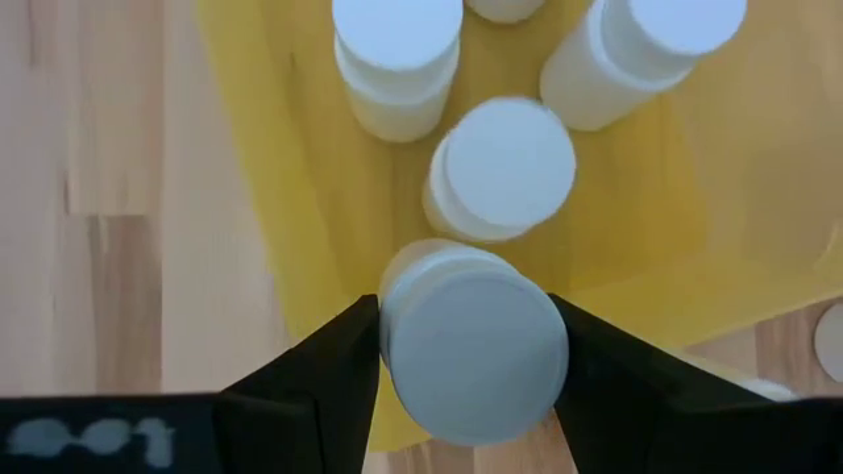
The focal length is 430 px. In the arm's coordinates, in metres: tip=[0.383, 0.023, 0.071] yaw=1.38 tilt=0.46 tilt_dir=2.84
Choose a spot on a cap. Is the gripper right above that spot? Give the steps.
Cap: at (399, 328)
Where the gripper would land: (464, 316)
Offset right in the image ≈ -0.016 m
Offset up in the image ≈ 0.000 m
Image right, in the arm's axes = (cos(yaw), sin(yaw)) = (cos(1.38), sin(1.38)) = (0.190, 0.982)
Image up, in the arm's axes = (-sin(yaw), cos(yaw)) = (-0.982, 0.190)
Move = offset right × image right + offset up × image up = -0.016 × (0.190, 0.982) + 0.000 × (-0.982, 0.190) = (-0.003, -0.016) m
Goal = tip + move = (0.383, 0.023) + (-0.003, -0.016) = (0.380, 0.007) m
Length of the move = √((-0.003)² + (-0.016)²) = 0.016 m
Lined up (within 0.02 m)? 0.016 < 0.02, so yes
